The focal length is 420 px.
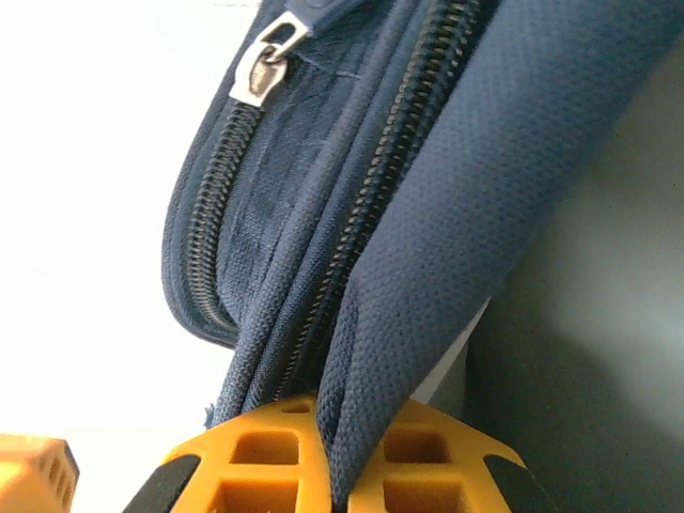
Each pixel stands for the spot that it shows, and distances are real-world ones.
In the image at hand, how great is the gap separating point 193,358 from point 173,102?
39.2 cm

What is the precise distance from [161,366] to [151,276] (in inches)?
5.40

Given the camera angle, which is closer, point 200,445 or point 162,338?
point 200,445

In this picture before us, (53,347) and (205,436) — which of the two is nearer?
(205,436)

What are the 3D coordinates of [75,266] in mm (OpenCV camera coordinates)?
(-385, 18, 608)

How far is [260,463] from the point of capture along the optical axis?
70 mm

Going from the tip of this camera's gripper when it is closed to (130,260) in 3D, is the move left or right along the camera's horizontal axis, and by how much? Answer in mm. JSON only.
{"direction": "left", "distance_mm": 312}

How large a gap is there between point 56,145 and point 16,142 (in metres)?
0.05

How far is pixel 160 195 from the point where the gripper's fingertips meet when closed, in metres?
0.62

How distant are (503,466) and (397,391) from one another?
2.0cm

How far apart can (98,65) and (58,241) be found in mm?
261

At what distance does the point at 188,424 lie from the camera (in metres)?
0.64

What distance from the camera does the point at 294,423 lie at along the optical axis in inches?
2.83

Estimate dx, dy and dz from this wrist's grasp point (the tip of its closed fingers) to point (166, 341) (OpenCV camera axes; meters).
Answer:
(-0.264, 0.099, 0.543)

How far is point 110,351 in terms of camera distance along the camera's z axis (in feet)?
2.03

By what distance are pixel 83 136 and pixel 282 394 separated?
26.22 inches

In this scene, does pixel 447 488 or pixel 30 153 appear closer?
pixel 447 488

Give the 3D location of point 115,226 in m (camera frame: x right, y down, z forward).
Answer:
(-0.332, -0.041, 0.621)

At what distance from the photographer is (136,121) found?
623mm

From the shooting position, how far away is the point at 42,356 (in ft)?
1.96

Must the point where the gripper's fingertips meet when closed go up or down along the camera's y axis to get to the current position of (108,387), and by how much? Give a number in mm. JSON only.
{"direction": "down", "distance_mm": 164}

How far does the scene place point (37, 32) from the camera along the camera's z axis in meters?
0.58

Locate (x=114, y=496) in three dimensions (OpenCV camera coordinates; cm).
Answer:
(-33.3, 36.0, 61.9)

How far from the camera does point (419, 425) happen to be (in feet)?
0.23

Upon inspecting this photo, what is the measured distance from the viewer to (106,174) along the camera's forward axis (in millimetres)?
616
